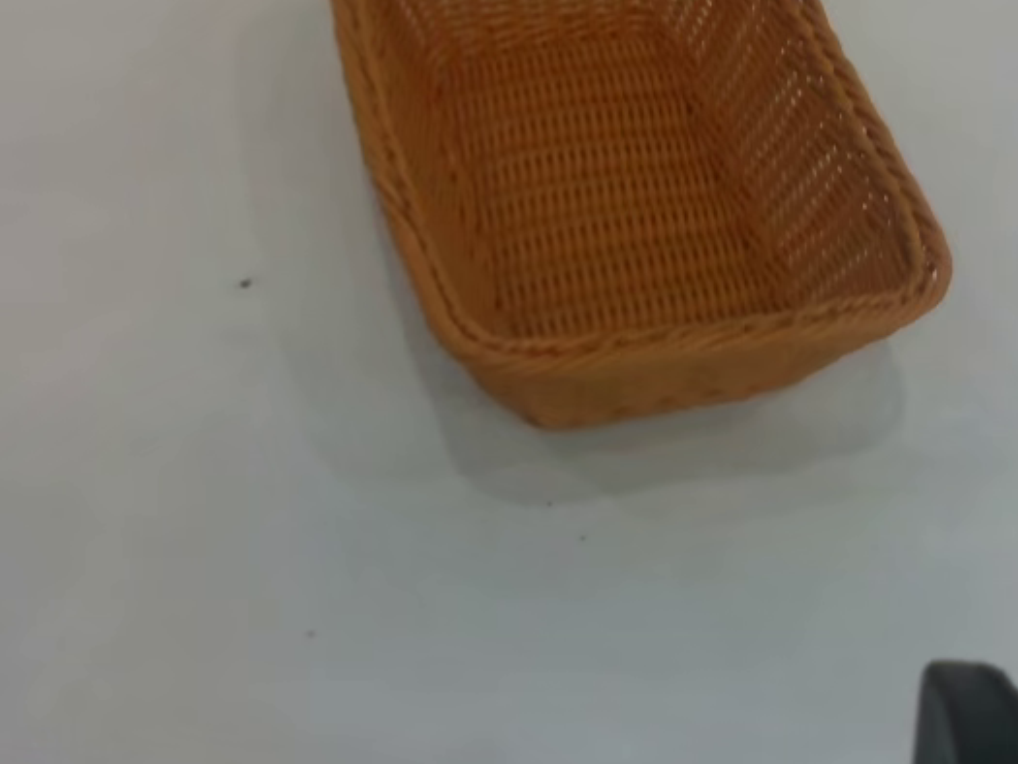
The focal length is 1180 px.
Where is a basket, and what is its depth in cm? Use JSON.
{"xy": [656, 206], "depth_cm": 56.1}
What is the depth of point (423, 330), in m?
0.523
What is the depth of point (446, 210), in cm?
51.8
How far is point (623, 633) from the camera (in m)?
0.455
